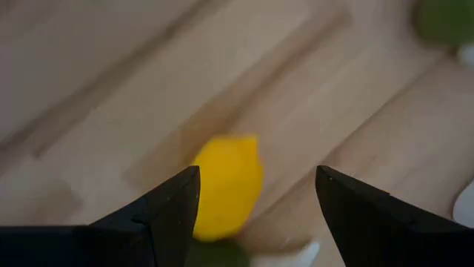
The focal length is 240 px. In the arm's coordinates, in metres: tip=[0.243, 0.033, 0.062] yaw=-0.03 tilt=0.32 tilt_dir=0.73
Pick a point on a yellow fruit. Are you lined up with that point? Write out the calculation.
Yellow fruit: at (227, 162)
Where the gripper would land: (239, 157)
Offset right in the image ~ -0.008 m
Offset up in the image ~ -0.002 m
Image right, in the arm's axes = (cos(yaw), sin(yaw)) = (cos(-0.03), sin(-0.03)) = (1.000, -0.030)
Image up, in the arm's axes = (-sin(yaw), cos(yaw)) = (0.030, 1.000)
Move = offset right * image right + offset up * image up = -0.008 * (1.000, -0.030) + (-0.002) * (0.030, 1.000) = (-0.008, -0.002) m
Target = tip + move = (0.243, 0.033) + (-0.008, -0.002) = (0.235, 0.031) m
Length of the move = sqrt((-0.008)**2 + (-0.002)**2) = 0.008 m
Lined up (within 0.02 m)? 0.008 < 0.02, so yes
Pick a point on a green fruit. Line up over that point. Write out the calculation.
Green fruit: at (443, 15)
Where the gripper would land: (239, 157)
Offset right in the image ~ 0.149 m
Offset up in the image ~ 0.095 m
Image right, in the arm's axes = (cos(yaw), sin(yaw)) = (cos(-0.03), sin(-0.03)) = (1.000, -0.030)
Image up, in the arm's axes = (-sin(yaw), cos(yaw)) = (0.030, 1.000)
Move = offset right * image right + offset up * image up = 0.149 * (1.000, -0.030) + 0.095 * (0.030, 1.000) = (0.152, 0.091) m
Target = tip + move = (0.243, 0.033) + (0.152, 0.091) = (0.395, 0.124) m
Length of the move = sqrt(0.152**2 + 0.091**2) = 0.177 m
Lined up before moving (within 0.02 m)? 0.177 >= 0.02, so no
